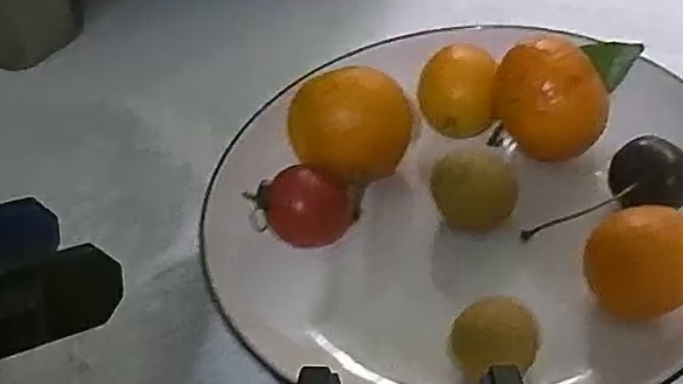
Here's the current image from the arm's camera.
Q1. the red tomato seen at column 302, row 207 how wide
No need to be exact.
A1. 0.03m or so.

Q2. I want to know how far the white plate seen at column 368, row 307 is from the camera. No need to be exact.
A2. About 0.22m from the camera.

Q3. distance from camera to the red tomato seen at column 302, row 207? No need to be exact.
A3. The red tomato seen at column 302, row 207 sits about 0.23m away.

